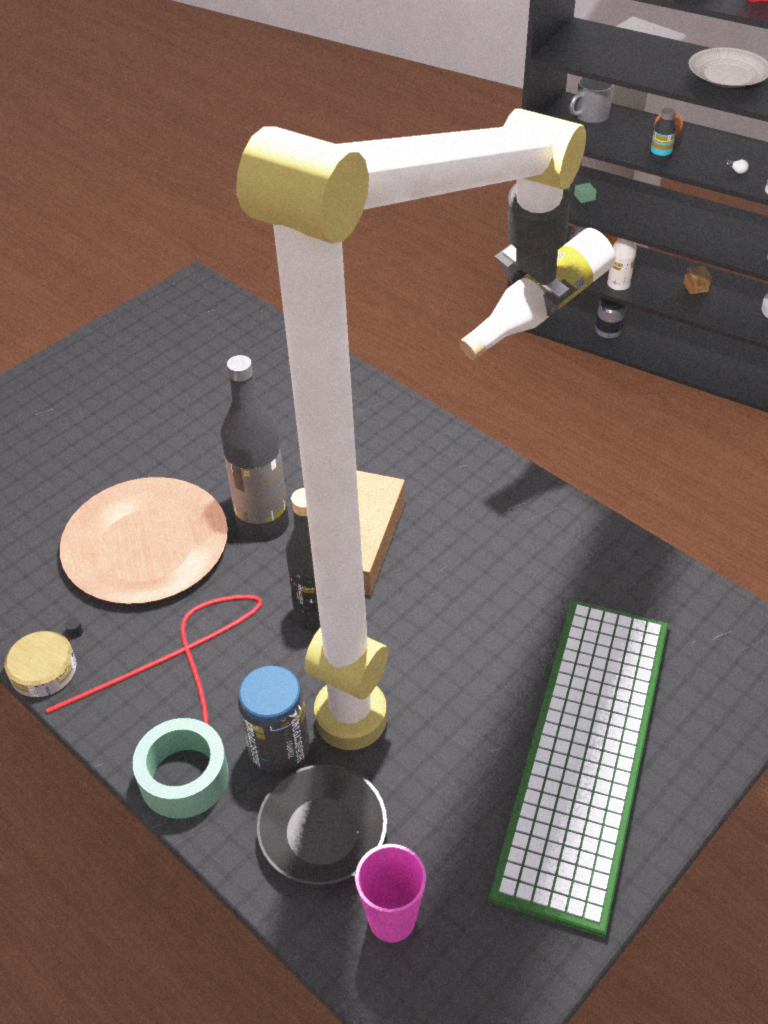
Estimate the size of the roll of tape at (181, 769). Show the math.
True span ≈ 11.7 cm
Opposite edges: (164, 722), (198, 813)
Span in pixels = √((198 − 164)² + (813 − 722)²) = 97 px
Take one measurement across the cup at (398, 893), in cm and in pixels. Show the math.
True span ≈ 6.7 cm
Opposite edges: (359, 893), (422, 893)
Span in pixels = 422 − 359 = 63 px
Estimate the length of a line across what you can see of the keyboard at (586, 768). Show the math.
True span ≈ 12.8 cm
Opposite edges: (529, 754), (636, 780)
Span in pixels = √((636 − 529)² + (780 − 754)²) = 110 px
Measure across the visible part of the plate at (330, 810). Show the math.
True span ≈ 14.7 cm
Opposite edges: (277, 870), (362, 776)
Span in pixels = √((362 − 277)² + (870 − 776)²) = 127 px
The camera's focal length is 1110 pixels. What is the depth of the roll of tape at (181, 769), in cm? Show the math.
Distance from the camera = focal length × true span ÷ span in pixels = 1110 × 11.7 ÷ 97 = 133.9 cm
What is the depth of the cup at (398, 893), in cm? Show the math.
Distance from the camera = focal length × true span ÷ span in pixels = 1110 × 6.7 ÷ 63 = 118.0 cm
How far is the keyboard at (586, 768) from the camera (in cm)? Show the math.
Distance from the camera = focal length × true span ÷ span in pixels = 1110 × 12.8 ÷ 110 = 129.2 cm
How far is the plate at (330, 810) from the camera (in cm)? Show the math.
Distance from the camera = focal length × true span ÷ span in pixels = 1110 × 14.7 ÷ 127 = 128.5 cm
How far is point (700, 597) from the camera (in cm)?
151.5
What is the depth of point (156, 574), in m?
1.55
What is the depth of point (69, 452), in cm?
172.6
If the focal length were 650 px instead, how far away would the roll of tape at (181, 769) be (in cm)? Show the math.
Distance from the camera = focal length × true span ÷ span in pixels = 650 × 11.7 ÷ 97 = 78.4 cm
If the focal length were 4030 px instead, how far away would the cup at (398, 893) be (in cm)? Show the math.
Distance from the camera = focal length × true span ÷ span in pixels = 4030 × 6.7 ÷ 63 = 428.6 cm
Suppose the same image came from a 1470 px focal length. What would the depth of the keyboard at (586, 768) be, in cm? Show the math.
Distance from the camera = focal length × true span ÷ span in pixels = 1470 × 12.8 ÷ 110 = 171.1 cm
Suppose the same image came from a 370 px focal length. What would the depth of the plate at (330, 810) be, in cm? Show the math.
Distance from the camera = focal length × true span ÷ span in pixels = 370 × 14.7 ÷ 127 = 42.8 cm
